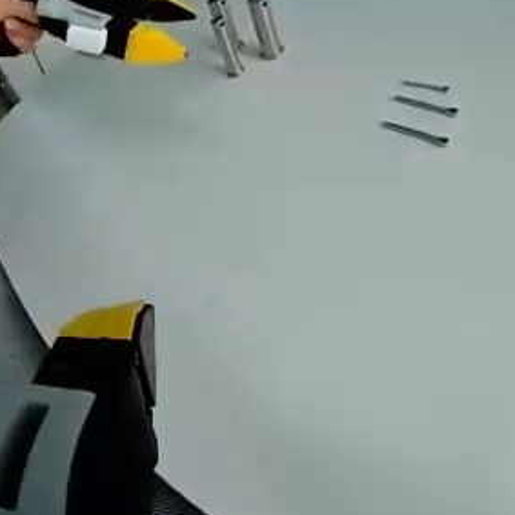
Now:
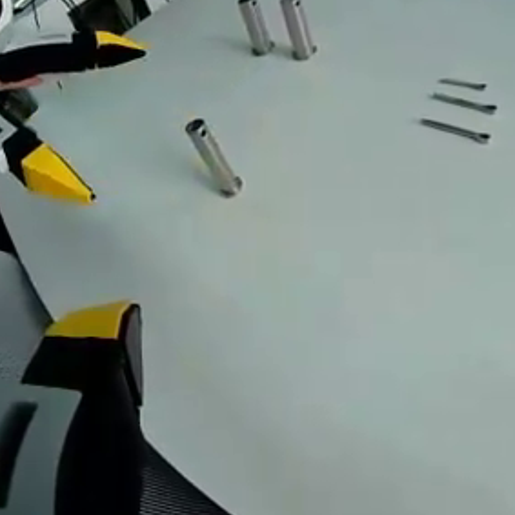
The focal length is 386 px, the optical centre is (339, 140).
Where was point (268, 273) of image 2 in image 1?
[225, 273]
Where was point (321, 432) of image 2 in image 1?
[272, 428]
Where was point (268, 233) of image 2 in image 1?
[227, 234]
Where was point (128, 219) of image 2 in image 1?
[97, 217]
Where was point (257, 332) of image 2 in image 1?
[214, 330]
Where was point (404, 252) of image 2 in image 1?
[356, 255]
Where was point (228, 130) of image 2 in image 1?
[193, 129]
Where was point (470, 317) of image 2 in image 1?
[418, 322]
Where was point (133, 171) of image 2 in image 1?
[103, 170]
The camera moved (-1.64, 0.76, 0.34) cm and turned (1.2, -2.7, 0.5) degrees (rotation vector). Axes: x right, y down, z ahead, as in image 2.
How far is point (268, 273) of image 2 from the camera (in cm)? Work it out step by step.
In image 1: (225, 273)
Lens distortion: too large to triangulate
Depth by eye ≈ 21.9 cm
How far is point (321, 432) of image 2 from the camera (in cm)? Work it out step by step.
In image 1: (272, 428)
Lens distortion: too large to triangulate
Depth by eye ≈ 14.6 cm
